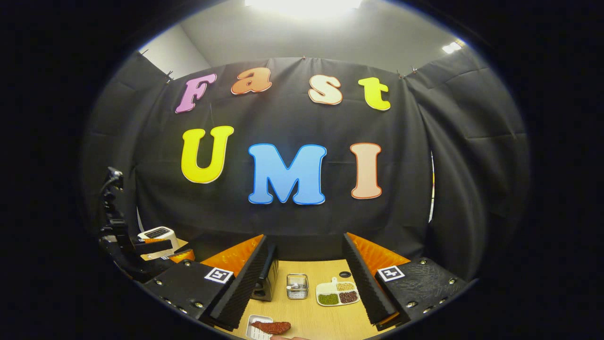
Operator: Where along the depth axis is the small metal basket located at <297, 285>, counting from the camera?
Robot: The depth is 40.2 centimeters.
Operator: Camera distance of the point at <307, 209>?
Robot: Its depth is about 64.0 centimeters.
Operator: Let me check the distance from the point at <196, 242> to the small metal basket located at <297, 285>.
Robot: My estimate is 58.8 centimeters.
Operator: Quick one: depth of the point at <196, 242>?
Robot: Approximately 58.5 centimeters.
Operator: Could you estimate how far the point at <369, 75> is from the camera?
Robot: 70.9 centimeters or so.
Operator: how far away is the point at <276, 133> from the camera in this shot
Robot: It's about 64.9 centimeters away.
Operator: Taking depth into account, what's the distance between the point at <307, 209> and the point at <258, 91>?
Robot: Close to 70.7 centimeters.
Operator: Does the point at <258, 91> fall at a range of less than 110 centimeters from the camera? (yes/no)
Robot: Yes.
